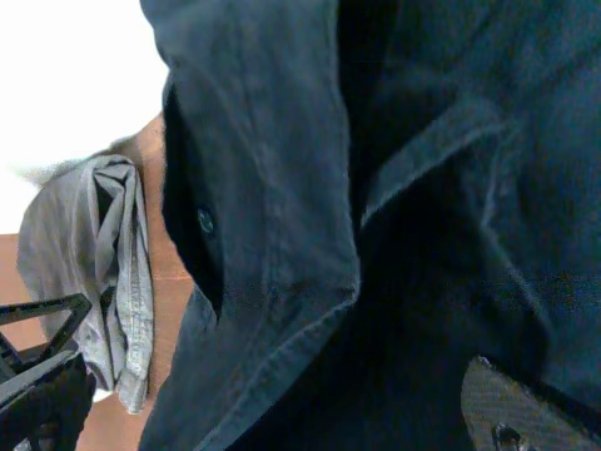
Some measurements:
**how far ahead along the gripper direction is the grey garment at pixel (84,224)
Use inches. Round it. Spell it out.**
Twelve inches.

**Relative to the gripper, how far over to the left or right is the grey garment at pixel (84,224)? Use inches. Round it. Spell it out.**
Left by eight inches.

